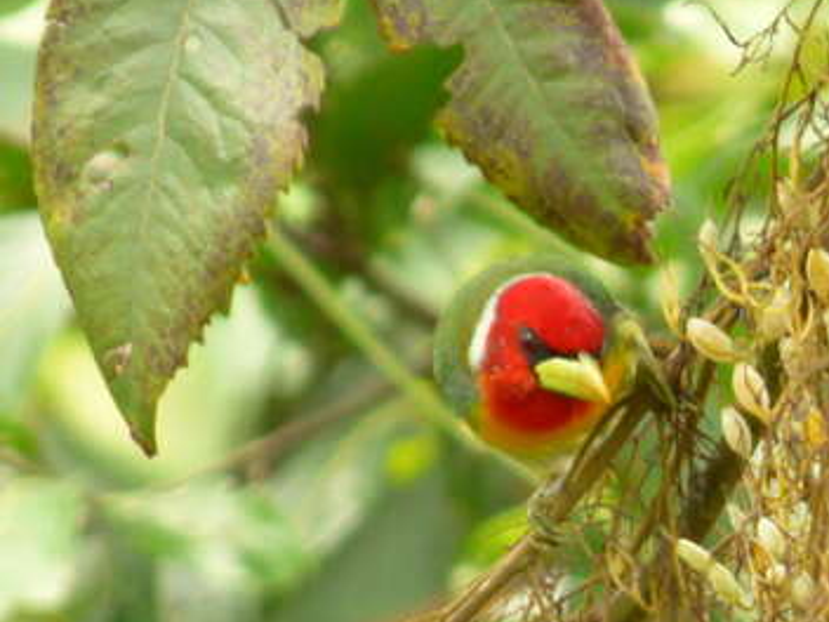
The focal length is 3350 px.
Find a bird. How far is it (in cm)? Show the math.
Position in the image: (535, 356)
Endpoints: (467, 420), (606, 290)
Span in pixels = sqrt((606 - 467)^2 + (420 - 290)^2) = 190 px
Actual span ≈ 4.0 cm
Distance = focal length * actual span / span in pixels = 3350 * 4.0 / 190 = 70.5 cm
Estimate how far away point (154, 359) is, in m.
0.523
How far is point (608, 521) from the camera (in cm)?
60.7
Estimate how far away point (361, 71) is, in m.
0.976
